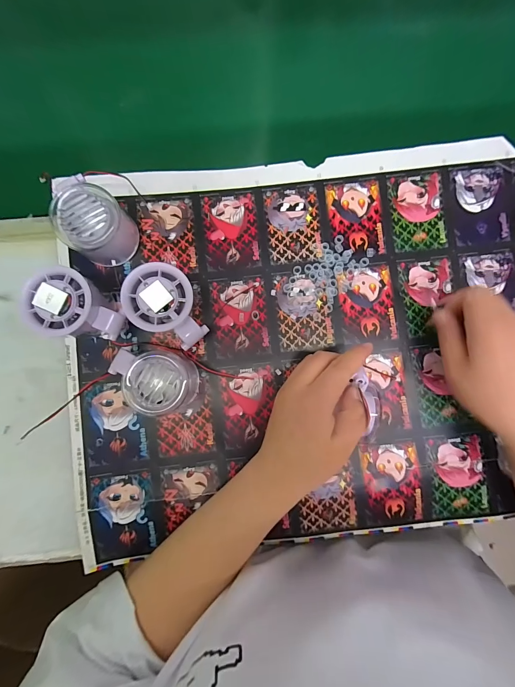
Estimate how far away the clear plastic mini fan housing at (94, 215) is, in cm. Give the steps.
Edge pixels: (52, 197), (137, 249)
True span ≈ 9.3 cm
Span in the image = √((137 − 52)² + (249 − 197)²) = 100 px
Focal length ≈ 300 px
Distance from the camera = focal length × true span ÷ span in the image = 300 × 9.3 ÷ 100 = 27.9 cm
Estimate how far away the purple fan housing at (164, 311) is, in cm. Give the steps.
Edge pixels: (131, 271), (199, 340)
True span ≈ 9.2 cm
Span in the image = √((199 − 131)² + (340 − 271)²) = 97 px
Distance from the camera = focal length × true span ÷ span in the image = 300 × 9.2 ÷ 97 = 28.5 cm
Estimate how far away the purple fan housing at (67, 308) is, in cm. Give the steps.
Edge pixels: (25, 317), (125, 317)
True span ≈ 9.2 cm
Span in the image = 125 − 25 = 100 px
Distance from the camera = focal length × true span ÷ span in the image = 300 × 9.2 ÷ 100 = 27.6 cm
